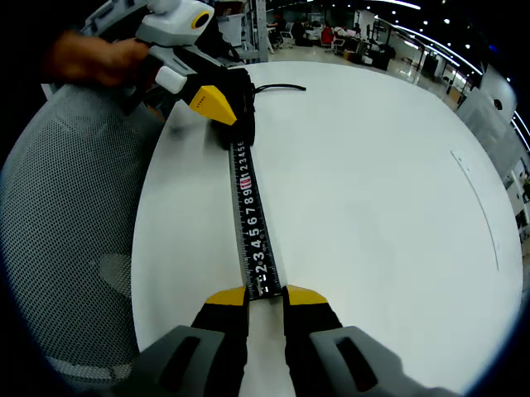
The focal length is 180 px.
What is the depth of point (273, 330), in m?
0.11
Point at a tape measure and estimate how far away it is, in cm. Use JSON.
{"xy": [257, 256], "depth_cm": 12.6}
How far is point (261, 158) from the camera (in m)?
0.19
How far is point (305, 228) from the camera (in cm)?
15.0
